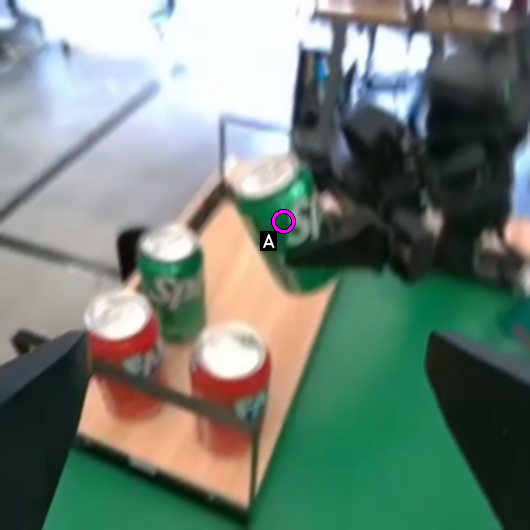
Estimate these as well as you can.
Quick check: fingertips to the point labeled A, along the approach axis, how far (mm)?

About 281 millimeters.

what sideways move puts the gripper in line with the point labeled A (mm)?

Right: 44 millimeters.

